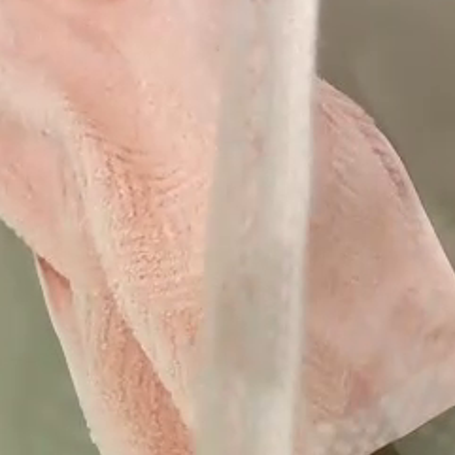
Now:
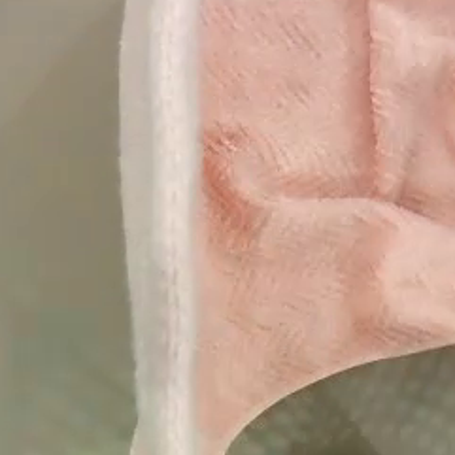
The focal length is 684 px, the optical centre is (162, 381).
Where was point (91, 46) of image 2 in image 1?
hidden
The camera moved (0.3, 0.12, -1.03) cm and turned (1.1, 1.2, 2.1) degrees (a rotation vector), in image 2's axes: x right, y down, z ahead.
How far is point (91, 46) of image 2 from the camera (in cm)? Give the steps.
In image 1: hidden, so can't triangulate
Depth by eye: about 46.2 cm
